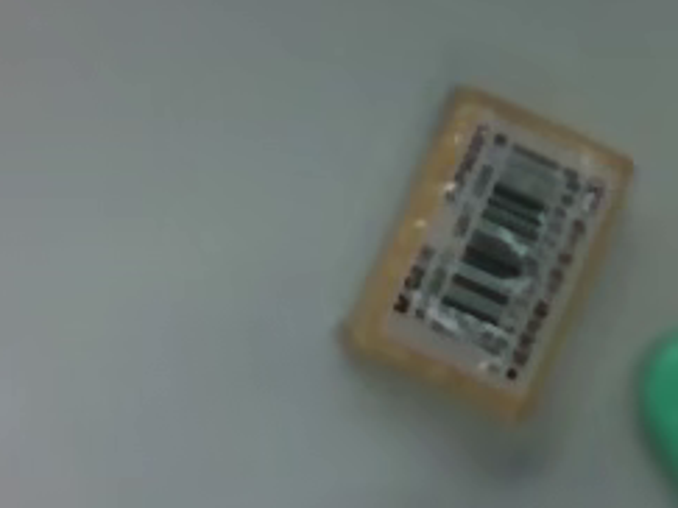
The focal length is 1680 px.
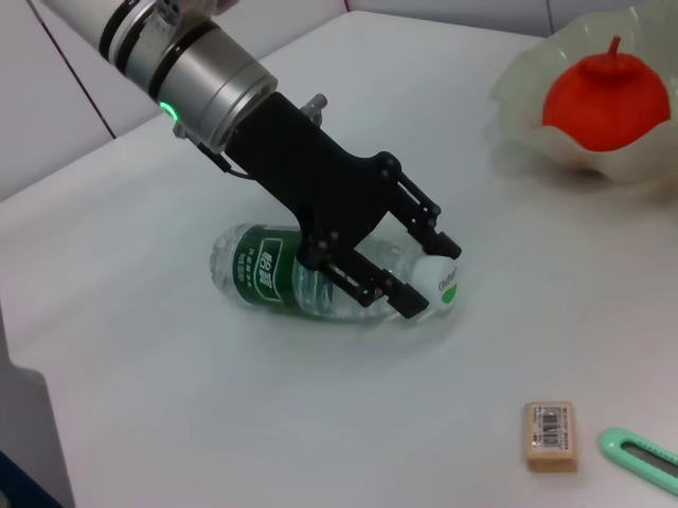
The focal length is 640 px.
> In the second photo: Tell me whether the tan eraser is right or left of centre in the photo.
right
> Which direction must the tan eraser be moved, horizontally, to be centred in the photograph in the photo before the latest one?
left
